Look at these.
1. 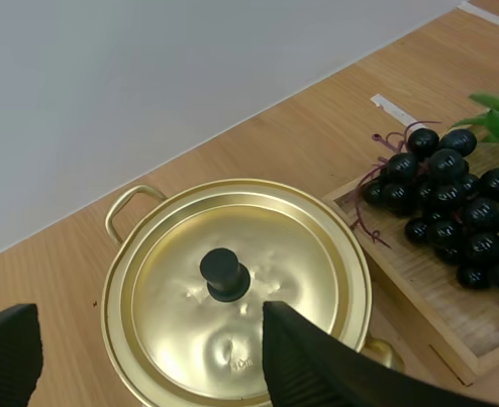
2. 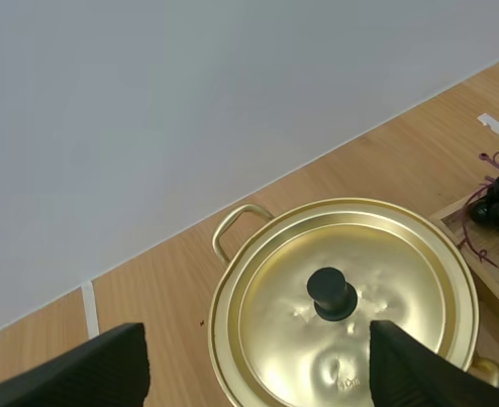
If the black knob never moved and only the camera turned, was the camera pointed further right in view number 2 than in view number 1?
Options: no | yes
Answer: no
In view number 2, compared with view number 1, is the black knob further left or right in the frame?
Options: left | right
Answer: right
